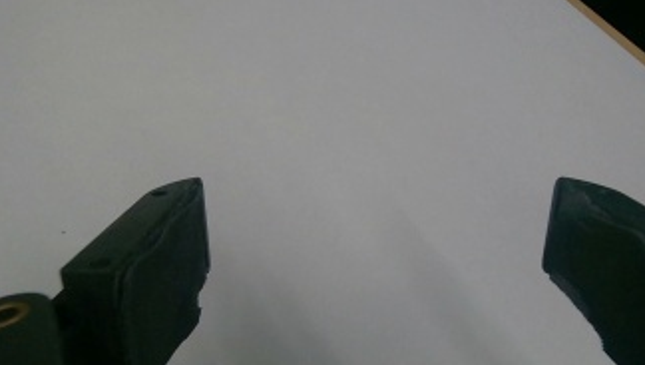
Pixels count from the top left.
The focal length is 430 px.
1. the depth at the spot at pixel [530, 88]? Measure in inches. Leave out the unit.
10.6
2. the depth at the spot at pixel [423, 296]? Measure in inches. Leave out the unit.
6.2
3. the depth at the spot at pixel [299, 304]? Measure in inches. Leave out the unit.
5.6
